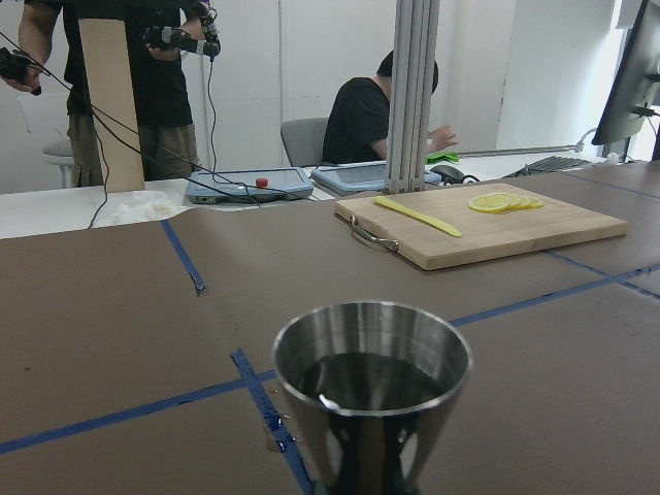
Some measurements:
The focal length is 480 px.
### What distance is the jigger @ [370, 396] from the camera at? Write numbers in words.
two hundred three millimetres

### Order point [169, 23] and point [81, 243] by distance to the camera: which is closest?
point [81, 243]

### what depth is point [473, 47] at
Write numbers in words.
two thousand six hundred ten millimetres

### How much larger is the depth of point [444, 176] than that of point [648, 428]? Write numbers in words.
one thousand thirty-five millimetres

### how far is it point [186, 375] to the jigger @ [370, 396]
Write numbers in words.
one hundred ninety-two millimetres

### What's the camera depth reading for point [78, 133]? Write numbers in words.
one thousand four hundred seventy millimetres

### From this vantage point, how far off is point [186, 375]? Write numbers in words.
three hundred forty-eight millimetres

